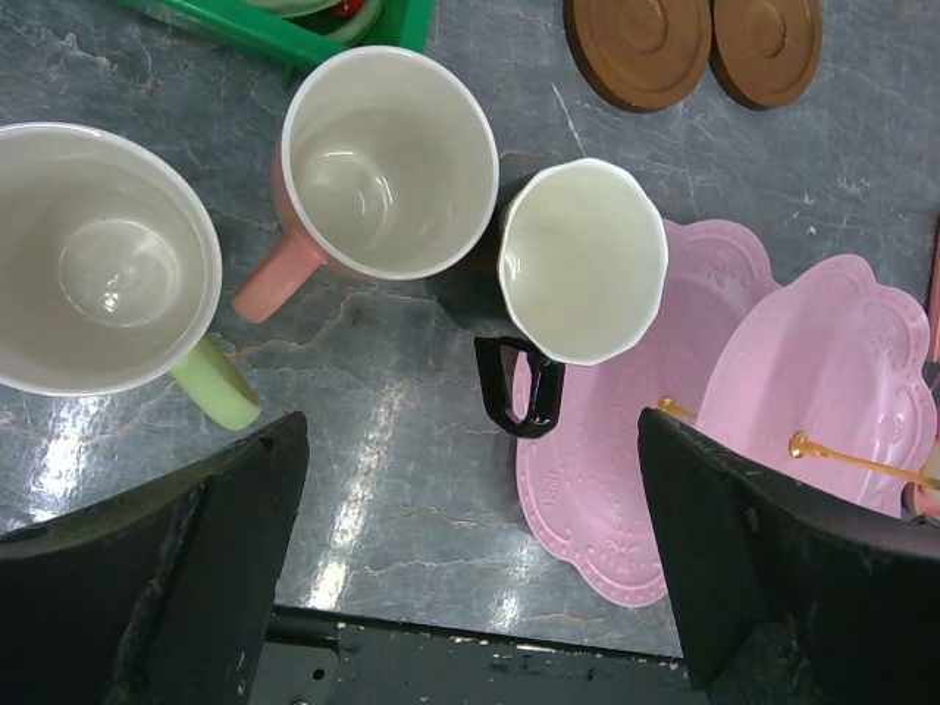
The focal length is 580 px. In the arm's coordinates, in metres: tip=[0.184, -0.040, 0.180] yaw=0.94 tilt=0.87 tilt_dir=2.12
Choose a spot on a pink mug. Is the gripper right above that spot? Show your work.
Pink mug: pixel (387, 169)
Spot straight below the gripper: (337, 368)
Offset right in the image ≈ 0.023 m
Offset up in the image ≈ 0.104 m
Image right, in the arm's axes = (cos(yaw), sin(yaw)) = (cos(0.94), sin(0.94)) = (0.590, 0.808)
Image up, in the arm's axes = (-sin(yaw), cos(yaw)) = (-0.808, 0.590)
Move = offset right × image right + offset up × image up = 0.023 × (0.590, 0.808) + 0.104 × (-0.808, 0.590) = (-0.070, 0.080) m
Target = tip + move = (0.184, -0.040) + (-0.070, 0.080) = (0.114, 0.040) m
Length of the move = √((-0.070)² + 0.080²) = 0.106 m
Lined up (within 0.02 m)? 0.106 ≥ 0.02, so no
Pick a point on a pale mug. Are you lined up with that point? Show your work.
Pale mug: pixel (109, 243)
Spot straight below the gripper: (337, 368)
Offset right in the image ≈ -0.101 m
Offset up in the image ≈ 0.061 m
Image right, in the arm's axes = (cos(yaw), sin(yaw)) = (cos(0.94), sin(0.94)) = (0.590, 0.808)
Image up, in the arm's axes = (-sin(yaw), cos(yaw)) = (-0.808, 0.590)
Move = offset right × image right + offset up × image up = -0.101 × (0.590, 0.808) + 0.061 × (-0.808, 0.590) = (-0.109, -0.046) m
Target = tip + move = (0.184, -0.040) + (-0.109, -0.046) = (0.075, -0.086) m
Length of the move = √((-0.109)² + (-0.046)²) = 0.118 m
Lined up (within 0.02 m)? 0.118 ≥ 0.02, so no
